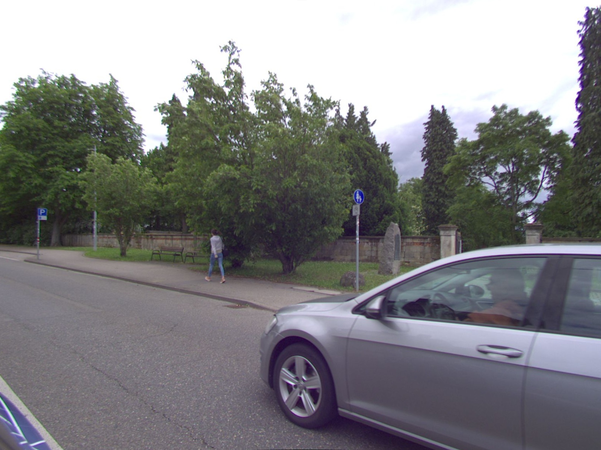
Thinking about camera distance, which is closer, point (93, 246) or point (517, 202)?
point (93, 246)

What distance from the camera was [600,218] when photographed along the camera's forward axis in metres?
27.4

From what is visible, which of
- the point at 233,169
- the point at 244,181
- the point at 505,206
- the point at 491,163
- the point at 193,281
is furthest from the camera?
the point at 505,206

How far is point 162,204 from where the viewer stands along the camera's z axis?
22352 millimetres

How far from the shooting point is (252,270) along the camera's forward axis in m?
16.2

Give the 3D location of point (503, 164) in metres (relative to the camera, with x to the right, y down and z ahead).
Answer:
(19.22, -5.62, 35.33)

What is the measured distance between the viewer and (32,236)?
135ft

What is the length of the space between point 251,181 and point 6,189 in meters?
36.9

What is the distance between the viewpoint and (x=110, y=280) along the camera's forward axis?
14518 mm

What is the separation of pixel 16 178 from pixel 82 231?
744 centimetres

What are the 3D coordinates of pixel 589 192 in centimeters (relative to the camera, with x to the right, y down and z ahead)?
(2200, -236, 2825)

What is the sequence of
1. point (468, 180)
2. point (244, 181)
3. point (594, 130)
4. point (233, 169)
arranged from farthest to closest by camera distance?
point (468, 180) > point (594, 130) > point (233, 169) > point (244, 181)

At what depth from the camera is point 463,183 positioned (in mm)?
42695

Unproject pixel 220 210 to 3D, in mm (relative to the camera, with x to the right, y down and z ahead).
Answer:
(-2503, -452, 11762)

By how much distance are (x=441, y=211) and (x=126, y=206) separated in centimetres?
4206

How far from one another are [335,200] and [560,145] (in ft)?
107

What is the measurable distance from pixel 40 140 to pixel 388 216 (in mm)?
33887

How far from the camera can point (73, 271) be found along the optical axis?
18.4 meters

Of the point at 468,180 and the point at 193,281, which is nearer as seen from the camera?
the point at 193,281

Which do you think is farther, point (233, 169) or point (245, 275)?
point (245, 275)

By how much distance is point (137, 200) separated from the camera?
73.8ft

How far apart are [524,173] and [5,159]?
4719 centimetres

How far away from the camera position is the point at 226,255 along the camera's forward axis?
12.2 m
